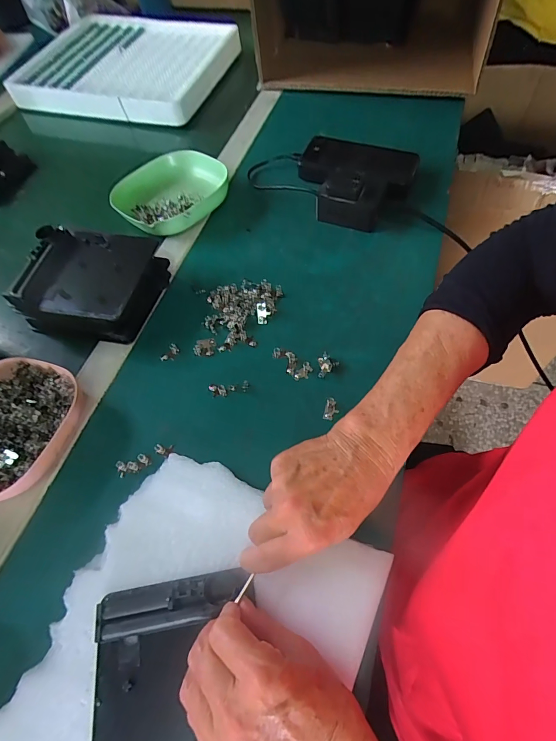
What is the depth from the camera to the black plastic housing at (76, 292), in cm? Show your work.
Edges: (20, 276), (162, 294)
True span across the line of sight ~ 15.5 cm
Span in the image = sqrt((162 - 20)**2 + (294 - 276)**2) = 143 px
Focal length ~ 380 px
Depth = focal length * true span / span in the image = 380 * 15.5 / 143 = 41.2 cm
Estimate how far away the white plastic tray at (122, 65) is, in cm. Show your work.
Edges: (8, 76), (214, 88)
True span across the line of sight ~ 35.6 cm
Span in the image = sqrt((214 - 8)**2 + (88 - 76)**2) = 206 px
Depth = focal length * true span / span in the image = 380 * 35.6 / 206 = 65.7 cm
